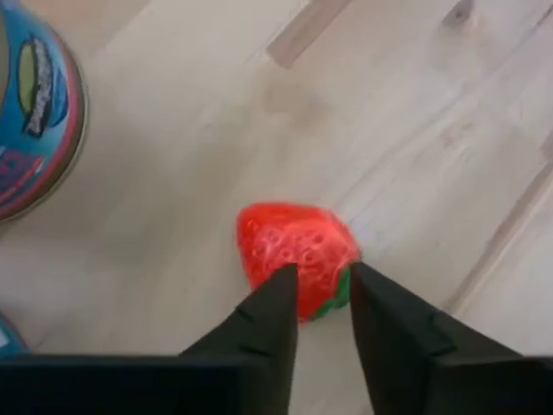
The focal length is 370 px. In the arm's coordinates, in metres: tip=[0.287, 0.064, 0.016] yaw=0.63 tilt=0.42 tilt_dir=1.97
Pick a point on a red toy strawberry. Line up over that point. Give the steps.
Red toy strawberry: at (289, 247)
Spot straight below the gripper: (320, 272)
Error right in the picture ~ -0.010 m
Error up in the picture ~ 0.008 m
Picture right, in the arm's axes = (cos(yaw), sin(yaw)) = (cos(0.63), sin(0.63)) = (0.808, 0.589)
Picture up, in the arm's axes = (-sin(yaw), cos(yaw)) = (-0.589, 0.808)
Move = error right * picture right + error up * picture up = -0.010 * (0.808, 0.589) + 0.008 * (-0.589, 0.808) = (-0.013, 0.001) m
New position = tip + move = (0.287, 0.064) + (-0.013, 0.001) = (0.274, 0.065) m
Distance to move = sqrt((-0.013)**2 + 0.001**2) = 0.013 m
Lined up before moving (within 0.02 m)? 0.013 < 0.02, so yes
